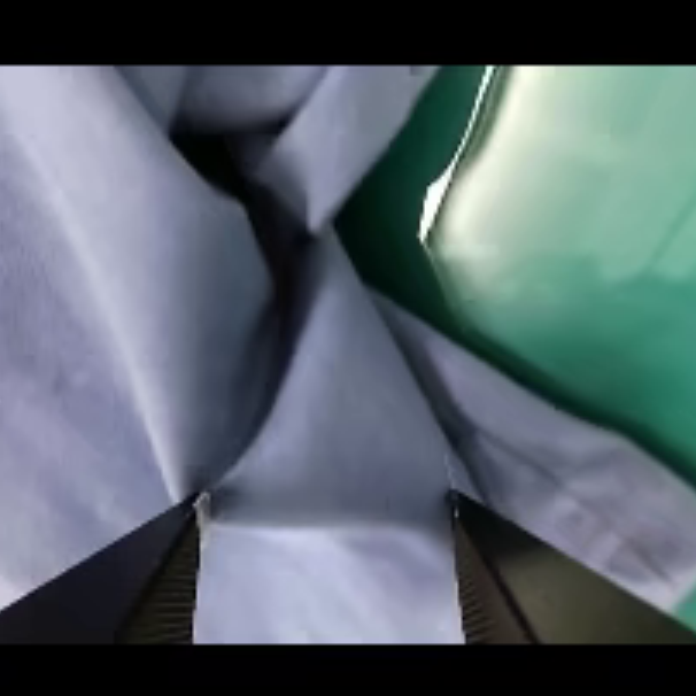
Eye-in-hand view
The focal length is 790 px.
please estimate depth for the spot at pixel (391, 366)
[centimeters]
16.3 centimeters
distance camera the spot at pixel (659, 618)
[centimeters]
11.7 centimeters
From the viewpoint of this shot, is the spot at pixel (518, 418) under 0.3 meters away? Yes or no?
Yes
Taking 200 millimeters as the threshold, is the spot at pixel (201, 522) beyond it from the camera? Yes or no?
No
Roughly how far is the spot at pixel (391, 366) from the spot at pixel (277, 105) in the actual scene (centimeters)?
5.5 centimeters
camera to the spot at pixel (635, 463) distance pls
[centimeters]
16.1 centimeters
